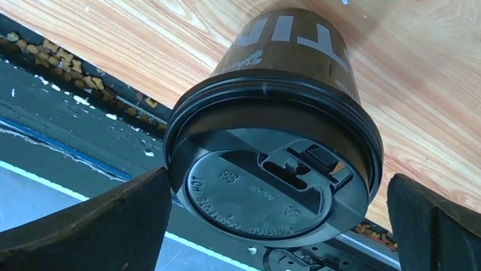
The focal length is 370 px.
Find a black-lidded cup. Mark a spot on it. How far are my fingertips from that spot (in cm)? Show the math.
Where the fingertips would meet: at (278, 176), depth: about 14.9 cm
Black-lidded cup: at (274, 154), depth: about 12.4 cm
Ahead = object depth - fingertip depth = 12.4 - 14.9 = -2.5 cm
Right of the fingertips: about 0.0 cm
Down from the fingertips: about -1.0 cm
Total distance = sqrt(ahead^2 + right^2 + down^2) = sqrt((-2.5)^2 + 0.0^2 + (-1.0)^2) = 2.7 cm
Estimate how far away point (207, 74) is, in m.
0.24
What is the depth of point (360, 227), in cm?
36.8
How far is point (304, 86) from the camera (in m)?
0.12
